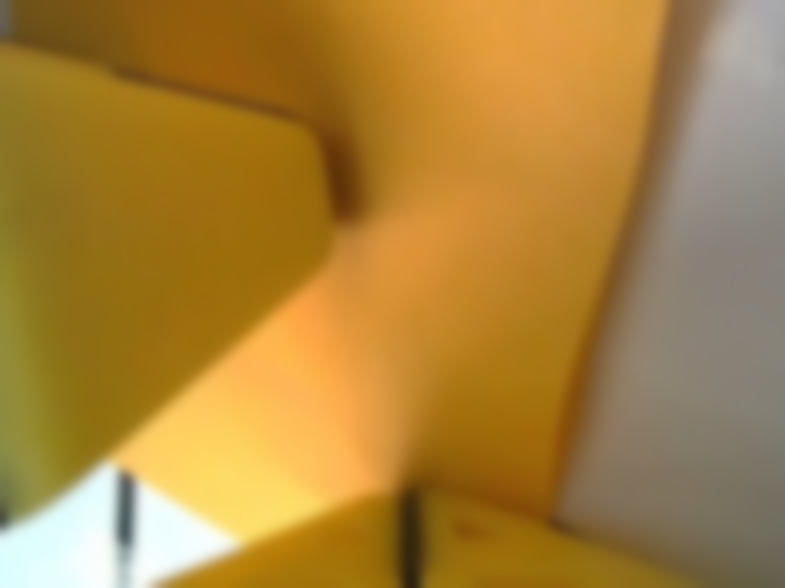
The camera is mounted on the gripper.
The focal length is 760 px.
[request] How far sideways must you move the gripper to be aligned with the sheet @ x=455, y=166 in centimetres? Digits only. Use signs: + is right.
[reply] +0.4
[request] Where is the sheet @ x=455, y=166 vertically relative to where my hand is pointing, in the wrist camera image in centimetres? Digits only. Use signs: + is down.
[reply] -4.5
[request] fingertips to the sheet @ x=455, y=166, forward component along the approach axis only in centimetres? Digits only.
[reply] 0.6
